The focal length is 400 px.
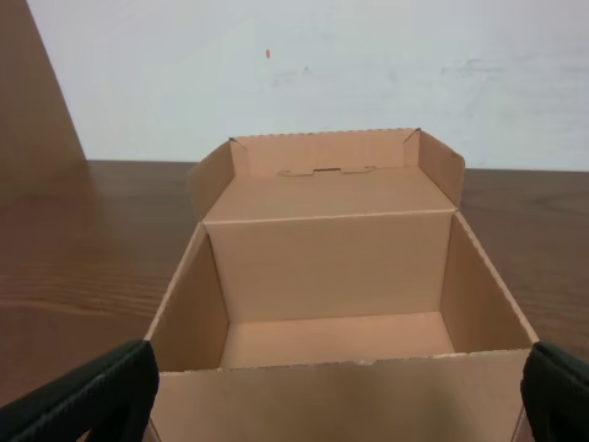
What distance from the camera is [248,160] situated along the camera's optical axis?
415 millimetres

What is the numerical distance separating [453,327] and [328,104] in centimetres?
39.0

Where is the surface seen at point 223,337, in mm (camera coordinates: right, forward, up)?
(-56, 330, -94)

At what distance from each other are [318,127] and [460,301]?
1.294 feet

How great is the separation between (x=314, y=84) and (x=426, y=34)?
0.165 meters

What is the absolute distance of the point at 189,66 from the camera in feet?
1.995

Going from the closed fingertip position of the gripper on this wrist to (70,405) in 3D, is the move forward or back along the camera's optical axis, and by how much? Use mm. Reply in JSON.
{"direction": "back", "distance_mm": 24}

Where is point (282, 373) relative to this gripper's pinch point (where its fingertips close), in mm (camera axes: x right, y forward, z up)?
(-14, 86, -35)

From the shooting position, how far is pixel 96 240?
499mm

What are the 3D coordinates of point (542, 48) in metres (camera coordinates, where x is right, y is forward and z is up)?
(0.317, 0.475, 0.221)

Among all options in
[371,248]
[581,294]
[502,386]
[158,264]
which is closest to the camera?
[502,386]

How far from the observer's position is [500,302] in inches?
8.07

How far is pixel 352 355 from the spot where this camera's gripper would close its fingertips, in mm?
225

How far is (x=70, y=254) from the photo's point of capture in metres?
0.474

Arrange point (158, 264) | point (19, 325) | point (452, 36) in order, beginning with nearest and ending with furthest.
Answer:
point (19, 325) < point (158, 264) < point (452, 36)

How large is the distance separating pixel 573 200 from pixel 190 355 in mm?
478

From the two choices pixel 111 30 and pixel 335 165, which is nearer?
pixel 335 165

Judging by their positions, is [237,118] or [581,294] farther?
[237,118]

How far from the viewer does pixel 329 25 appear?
0.529 metres

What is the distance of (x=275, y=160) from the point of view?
414 mm

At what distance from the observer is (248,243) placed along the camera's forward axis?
1.018ft

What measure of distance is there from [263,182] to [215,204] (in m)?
0.067

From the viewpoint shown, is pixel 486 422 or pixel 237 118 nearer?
pixel 486 422

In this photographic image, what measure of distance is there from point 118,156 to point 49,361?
45.9 cm

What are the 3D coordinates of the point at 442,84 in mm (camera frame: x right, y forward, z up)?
(203, 527, 188)

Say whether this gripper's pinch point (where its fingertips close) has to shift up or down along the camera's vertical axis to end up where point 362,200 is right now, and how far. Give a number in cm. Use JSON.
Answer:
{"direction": "up", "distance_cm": 5.0}

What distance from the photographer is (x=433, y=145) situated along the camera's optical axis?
0.347 metres
